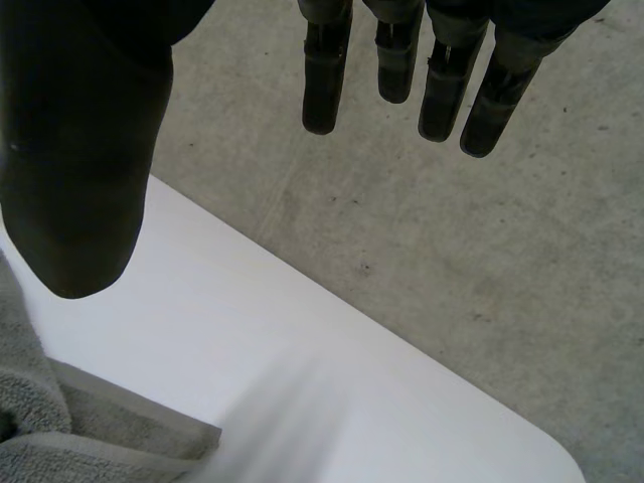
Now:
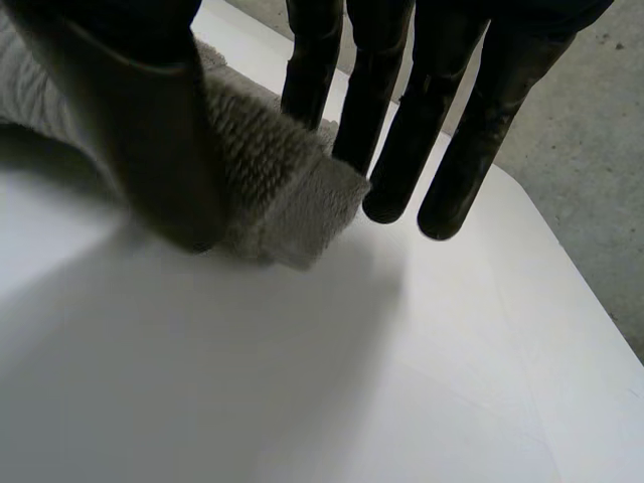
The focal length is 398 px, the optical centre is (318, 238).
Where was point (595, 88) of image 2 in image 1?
[637, 337]
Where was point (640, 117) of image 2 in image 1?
out of view
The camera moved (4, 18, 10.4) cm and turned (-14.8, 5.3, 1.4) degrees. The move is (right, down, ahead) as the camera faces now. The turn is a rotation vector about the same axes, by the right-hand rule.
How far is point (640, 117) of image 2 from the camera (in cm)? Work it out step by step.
Match in image 1: out of view, so can't triangulate
Depth ≈ 53.1 cm
